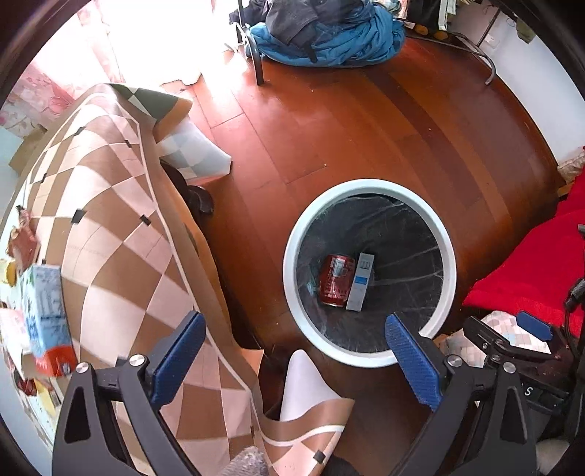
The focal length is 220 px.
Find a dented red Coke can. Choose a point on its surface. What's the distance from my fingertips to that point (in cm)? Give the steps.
Where the fingertips would meet: at (292, 307), depth ~ 13.1 cm
Dented red Coke can: at (338, 268), depth ~ 46.4 cm
Forward = object depth - fingertip depth = 46.4 - 13.1 = 33.3 cm
Right of the fingertips ~ 9.5 cm
Down from the fingertips ~ 0.7 cm
Straight-line distance = sqrt(forward**2 + right**2 + down**2) = sqrt(33.3**2 + 9.5**2 + 0.7**2) = 34.6 cm
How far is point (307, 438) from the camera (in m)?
0.196
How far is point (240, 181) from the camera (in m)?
0.570
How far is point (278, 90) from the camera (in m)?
0.619
